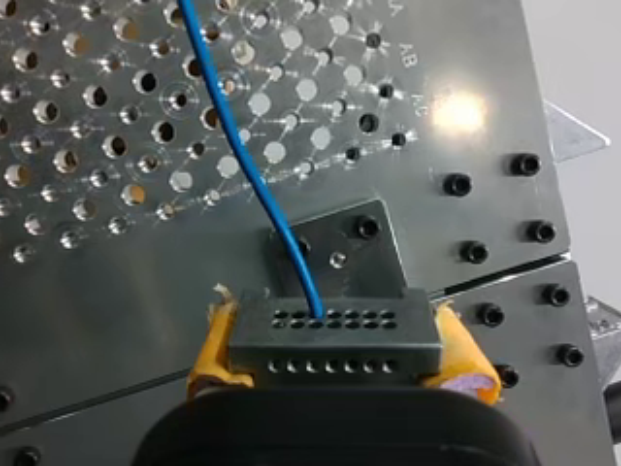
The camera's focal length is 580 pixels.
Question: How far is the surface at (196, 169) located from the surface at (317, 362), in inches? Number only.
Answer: 5.7

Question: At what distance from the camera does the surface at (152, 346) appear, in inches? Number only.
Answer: 9.9

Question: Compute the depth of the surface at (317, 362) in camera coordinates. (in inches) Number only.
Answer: 4.4

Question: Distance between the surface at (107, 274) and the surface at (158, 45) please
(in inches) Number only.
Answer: 3.7

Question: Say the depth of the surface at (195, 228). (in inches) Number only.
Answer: 9.6

